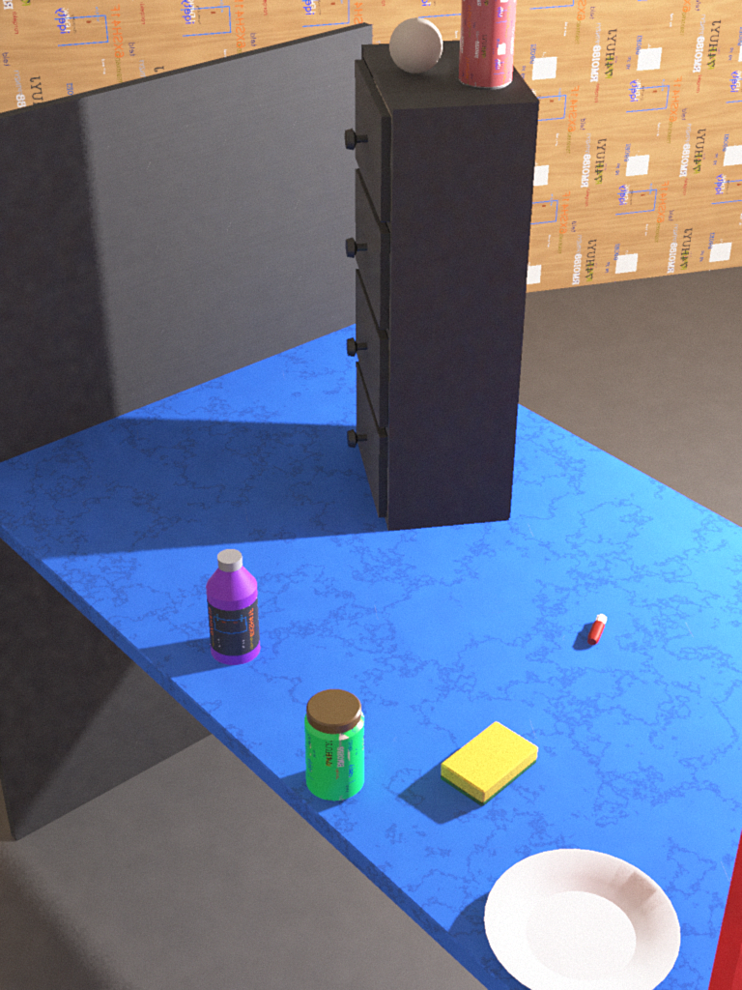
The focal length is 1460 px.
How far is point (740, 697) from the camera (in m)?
1.80
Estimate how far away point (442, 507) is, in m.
2.08
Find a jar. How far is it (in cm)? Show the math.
Pixel: (334, 744)
Opposite edges: (334, 688), (334, 800)
Size in the image = 800 − 688 = 112 px
True size ≈ 12.8 cm
Depth = focal length × true size / size in the image = 1460 × 12.8 / 112 = 166.9 cm
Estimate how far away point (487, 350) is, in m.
1.94
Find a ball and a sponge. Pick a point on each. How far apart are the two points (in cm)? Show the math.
Ball: pixel (415, 45), depth ≈ 180.1 cm
Sponge: pixel (489, 763), depth ≈ 167.1 cm
Offset across the image ≈ 86.4 cm
Depth offset = 180.1 − 167.1 = 13.0 cm
Straight-line distance = √(offset across the image² + depth offset²) = √(86.4² + 13.0²) = 87.4 cm
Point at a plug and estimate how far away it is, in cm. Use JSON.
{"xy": [596, 629], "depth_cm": 188.5}
